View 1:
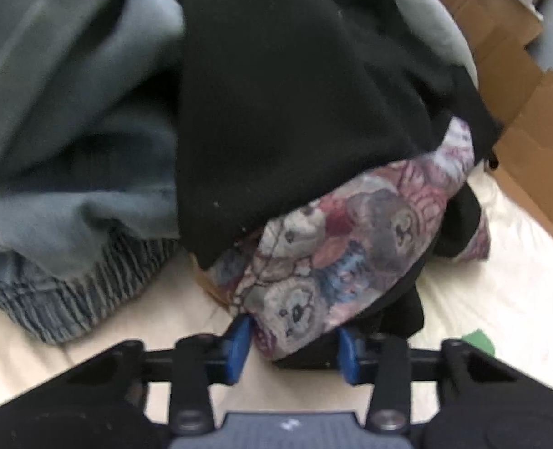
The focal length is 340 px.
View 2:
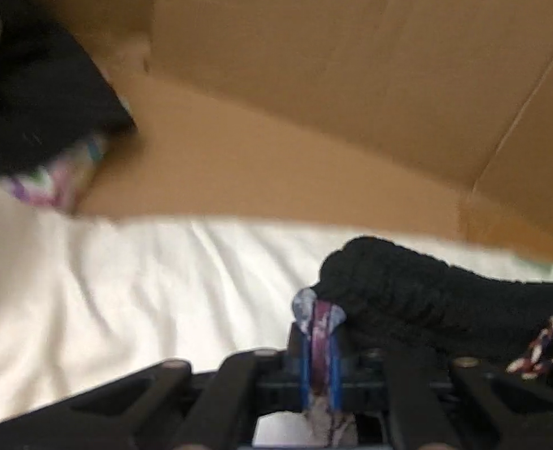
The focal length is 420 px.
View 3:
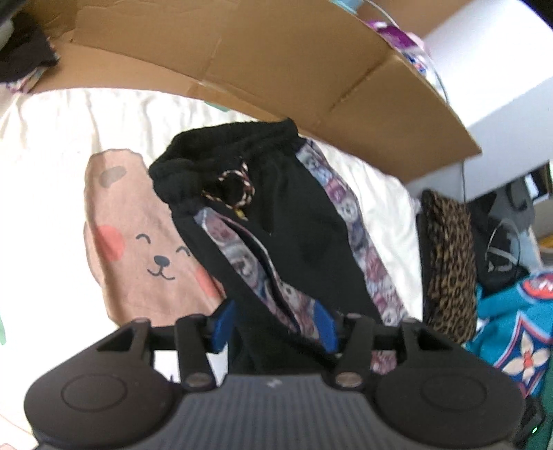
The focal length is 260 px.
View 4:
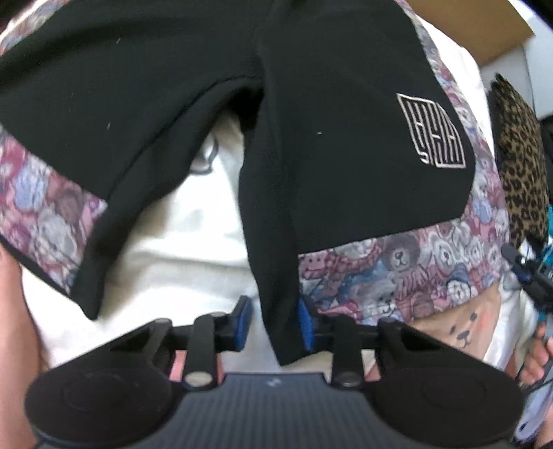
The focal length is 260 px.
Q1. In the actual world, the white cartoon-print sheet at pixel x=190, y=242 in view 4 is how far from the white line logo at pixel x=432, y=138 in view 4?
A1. Around 0.242 meters

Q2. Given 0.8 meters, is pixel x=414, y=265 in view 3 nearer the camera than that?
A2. Yes

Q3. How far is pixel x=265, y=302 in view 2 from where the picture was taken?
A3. Around 0.236 meters

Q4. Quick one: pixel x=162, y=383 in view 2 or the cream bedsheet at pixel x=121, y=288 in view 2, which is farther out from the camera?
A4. The cream bedsheet at pixel x=121, y=288 in view 2

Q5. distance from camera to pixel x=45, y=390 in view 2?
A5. Around 0.180 meters

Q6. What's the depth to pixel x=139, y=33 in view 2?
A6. Around 0.295 meters

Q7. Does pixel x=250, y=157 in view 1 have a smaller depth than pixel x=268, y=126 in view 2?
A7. Yes

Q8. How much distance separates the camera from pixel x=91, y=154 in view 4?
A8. Around 0.126 meters

